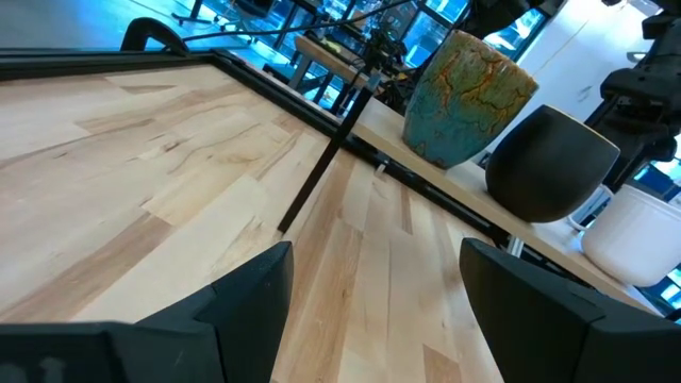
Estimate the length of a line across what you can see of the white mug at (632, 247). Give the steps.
Physical size ≈ 9.8 cm
Edges: (617, 278), (657, 199)
Size in pixels = √((657 - 617)² + (278 - 199)²) = 89 px
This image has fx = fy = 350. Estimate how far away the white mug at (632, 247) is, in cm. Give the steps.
Depth = focal length × physical size / size in pixels = 350 × 9.8 / 89 = 38.5 cm
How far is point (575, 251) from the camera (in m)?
0.403
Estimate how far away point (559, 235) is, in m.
0.423
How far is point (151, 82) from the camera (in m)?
0.506
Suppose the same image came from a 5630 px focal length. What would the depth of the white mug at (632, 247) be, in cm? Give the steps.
Depth = focal length × physical size / size in pixels = 5630 × 9.8 / 89 = 619.9 cm
